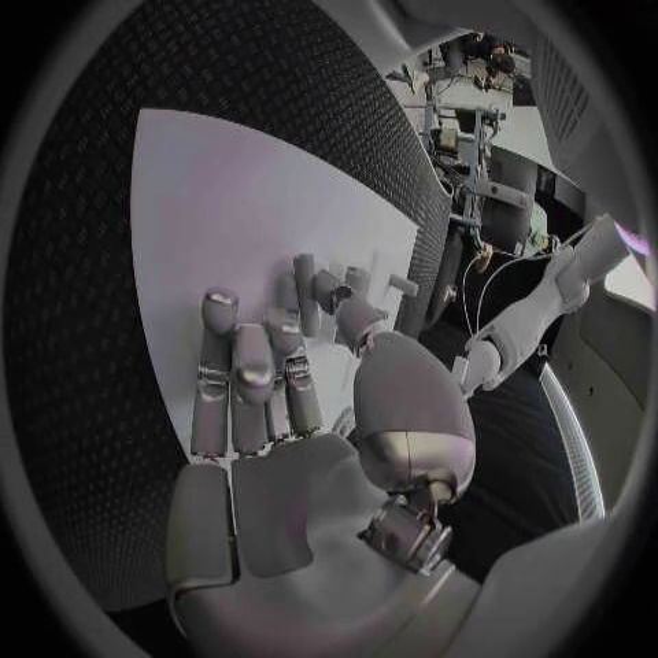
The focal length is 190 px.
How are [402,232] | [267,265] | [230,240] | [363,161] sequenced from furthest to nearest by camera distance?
[402,232] > [363,161] > [267,265] > [230,240]

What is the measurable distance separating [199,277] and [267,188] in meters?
0.060

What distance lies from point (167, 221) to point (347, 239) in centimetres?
14.7

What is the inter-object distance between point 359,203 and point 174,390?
0.201m

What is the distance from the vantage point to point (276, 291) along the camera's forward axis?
0.133 meters

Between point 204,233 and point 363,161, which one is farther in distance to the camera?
point 363,161

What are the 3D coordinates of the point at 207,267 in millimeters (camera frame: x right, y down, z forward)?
(-67, -28, 91)

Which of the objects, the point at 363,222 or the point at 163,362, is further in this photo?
the point at 363,222

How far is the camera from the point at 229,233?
0.094m

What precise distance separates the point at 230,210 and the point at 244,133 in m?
0.038

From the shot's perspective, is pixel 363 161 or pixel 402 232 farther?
pixel 402 232

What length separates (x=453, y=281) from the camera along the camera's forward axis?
1441 millimetres

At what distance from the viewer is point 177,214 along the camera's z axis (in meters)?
0.069

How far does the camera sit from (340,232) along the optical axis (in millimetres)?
160

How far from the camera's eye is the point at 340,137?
125 millimetres

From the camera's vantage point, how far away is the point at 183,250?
0.078 meters

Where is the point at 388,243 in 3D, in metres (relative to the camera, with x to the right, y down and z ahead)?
(0.088, -0.093, 0.234)

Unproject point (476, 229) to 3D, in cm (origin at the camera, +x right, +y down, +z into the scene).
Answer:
(88.5, -46.1, 80.1)

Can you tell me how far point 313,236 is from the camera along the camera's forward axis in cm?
14.0

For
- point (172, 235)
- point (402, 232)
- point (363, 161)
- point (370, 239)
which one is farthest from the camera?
point (402, 232)

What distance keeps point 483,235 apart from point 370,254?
1162mm

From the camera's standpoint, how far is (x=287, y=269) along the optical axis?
0.437ft
